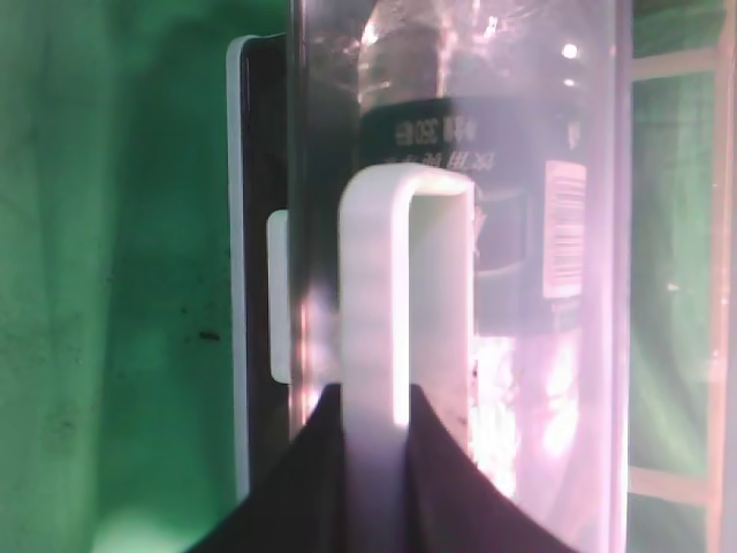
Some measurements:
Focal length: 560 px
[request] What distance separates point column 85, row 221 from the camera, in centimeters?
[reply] 26.0 centimeters
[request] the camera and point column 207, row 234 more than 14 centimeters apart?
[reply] yes
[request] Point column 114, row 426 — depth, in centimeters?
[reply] 27.0 centimeters
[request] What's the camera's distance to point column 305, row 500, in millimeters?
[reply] 75 millimeters
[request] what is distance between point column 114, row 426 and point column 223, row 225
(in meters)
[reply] 0.126 meters
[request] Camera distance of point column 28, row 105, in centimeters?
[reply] 23.9 centimeters
